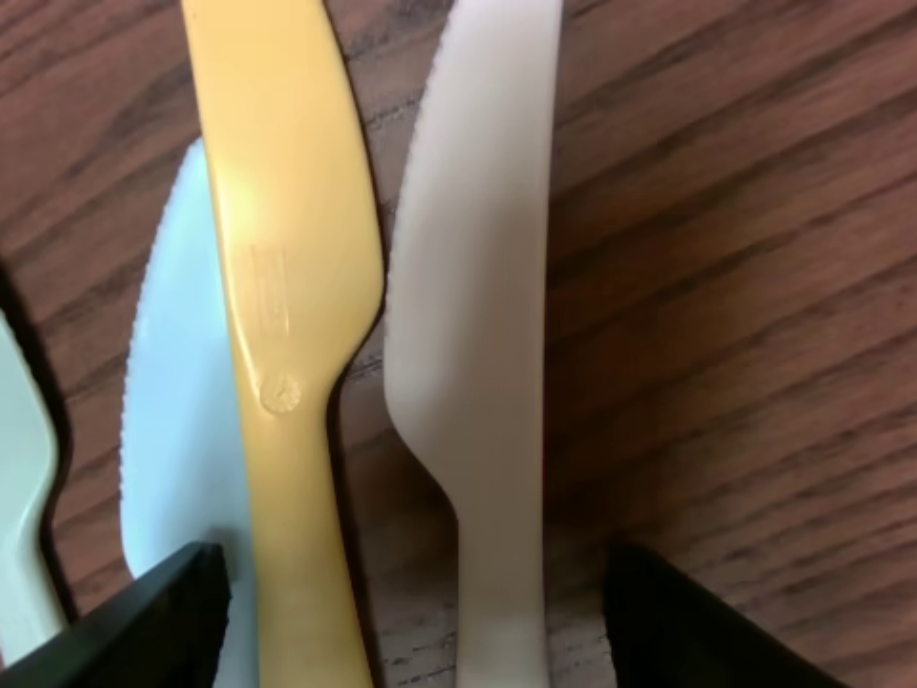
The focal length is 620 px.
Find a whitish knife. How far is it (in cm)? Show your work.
Location: (465, 293)
Opposite edges: (387, 341), (541, 344)
Apparent span = sqrt((541 - 387)^2 + (344 - 341)^2) = 154 px
Real span: about 2.3 cm
Distance = focal length * real span / apparent span = 620 * 2.3 / 154 = 9.3 cm
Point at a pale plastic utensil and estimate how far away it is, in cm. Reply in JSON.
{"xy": [186, 507], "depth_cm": 9.8}
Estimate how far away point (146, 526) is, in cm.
9.9
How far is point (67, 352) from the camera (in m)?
0.10
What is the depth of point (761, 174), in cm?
8.5
